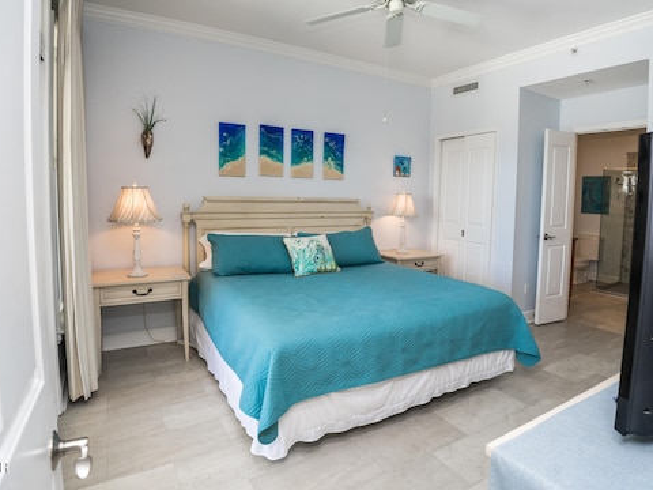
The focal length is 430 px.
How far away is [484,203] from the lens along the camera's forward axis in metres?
4.65

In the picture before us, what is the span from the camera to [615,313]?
4.86 m

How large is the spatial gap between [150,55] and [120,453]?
10.1ft

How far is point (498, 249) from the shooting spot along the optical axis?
4.53 m

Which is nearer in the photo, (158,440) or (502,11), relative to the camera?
(158,440)

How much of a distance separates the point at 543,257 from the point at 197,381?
3.57 m

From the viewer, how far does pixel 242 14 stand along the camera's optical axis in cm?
354

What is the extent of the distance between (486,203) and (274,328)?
3.24 meters

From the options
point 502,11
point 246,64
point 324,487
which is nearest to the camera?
point 324,487

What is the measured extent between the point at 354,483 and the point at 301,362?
612 mm

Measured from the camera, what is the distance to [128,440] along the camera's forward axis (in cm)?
244

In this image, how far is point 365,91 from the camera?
4761 millimetres

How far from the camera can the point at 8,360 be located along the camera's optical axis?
23.6 inches

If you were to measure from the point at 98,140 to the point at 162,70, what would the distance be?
81cm

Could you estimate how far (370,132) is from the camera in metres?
4.84

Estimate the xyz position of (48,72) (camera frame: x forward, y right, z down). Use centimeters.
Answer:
(242, -147, -92)

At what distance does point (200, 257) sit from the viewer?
13.2ft

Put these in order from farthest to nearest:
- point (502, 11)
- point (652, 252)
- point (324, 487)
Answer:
1. point (502, 11)
2. point (324, 487)
3. point (652, 252)

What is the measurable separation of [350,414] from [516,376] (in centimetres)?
154

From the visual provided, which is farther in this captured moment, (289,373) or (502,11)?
(502,11)

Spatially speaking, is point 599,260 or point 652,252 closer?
point 652,252

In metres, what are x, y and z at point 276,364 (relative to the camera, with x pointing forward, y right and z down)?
(2.09, -0.23, 0.57)

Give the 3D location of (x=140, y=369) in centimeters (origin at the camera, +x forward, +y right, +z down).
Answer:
(337, -139, 94)
